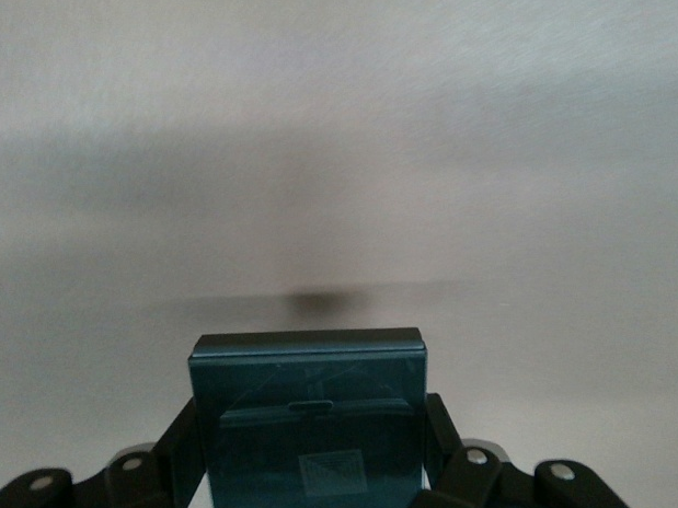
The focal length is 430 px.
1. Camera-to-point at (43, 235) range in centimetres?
18.1
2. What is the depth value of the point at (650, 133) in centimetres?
16.7
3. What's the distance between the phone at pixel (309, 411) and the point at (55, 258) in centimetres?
13.4
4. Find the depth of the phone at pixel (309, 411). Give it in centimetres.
13.2
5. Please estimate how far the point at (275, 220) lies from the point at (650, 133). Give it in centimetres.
15.6
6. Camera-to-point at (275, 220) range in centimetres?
17.9
